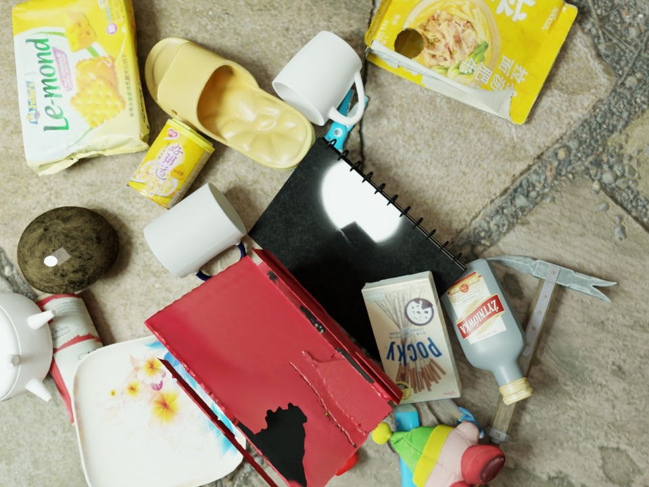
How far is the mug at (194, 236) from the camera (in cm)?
77.4
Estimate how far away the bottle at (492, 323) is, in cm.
71.4
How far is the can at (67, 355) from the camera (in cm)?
77.6
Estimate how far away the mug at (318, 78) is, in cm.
76.7
